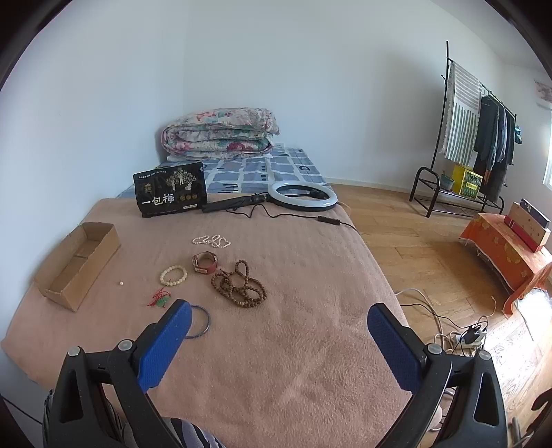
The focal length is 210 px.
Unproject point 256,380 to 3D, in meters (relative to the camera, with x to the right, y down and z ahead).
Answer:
(-0.030, 0.202, 0.253)

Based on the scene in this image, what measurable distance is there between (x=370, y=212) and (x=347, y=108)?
2.985ft

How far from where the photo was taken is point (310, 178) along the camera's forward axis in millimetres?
1020

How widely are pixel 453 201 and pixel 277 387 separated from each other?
2647 mm

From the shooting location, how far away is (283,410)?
21.7 centimetres

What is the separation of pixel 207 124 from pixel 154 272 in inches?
40.55

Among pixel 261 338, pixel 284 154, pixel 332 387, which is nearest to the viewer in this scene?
pixel 332 387

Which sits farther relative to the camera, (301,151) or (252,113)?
(301,151)

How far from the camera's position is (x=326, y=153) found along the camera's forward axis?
1.71 metres

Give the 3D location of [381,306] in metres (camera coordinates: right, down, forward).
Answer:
(0.053, 0.035, 0.097)

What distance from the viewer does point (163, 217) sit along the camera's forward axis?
0.60m

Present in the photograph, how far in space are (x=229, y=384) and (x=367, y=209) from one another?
5.024 ft

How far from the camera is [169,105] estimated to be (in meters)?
1.17

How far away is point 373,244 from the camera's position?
114.7 cm

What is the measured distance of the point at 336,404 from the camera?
22.4cm

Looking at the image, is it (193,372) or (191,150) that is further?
(191,150)

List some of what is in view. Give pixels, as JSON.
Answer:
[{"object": "thin bangle", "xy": [204, 322]}]

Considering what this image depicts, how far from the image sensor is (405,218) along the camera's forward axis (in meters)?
1.44
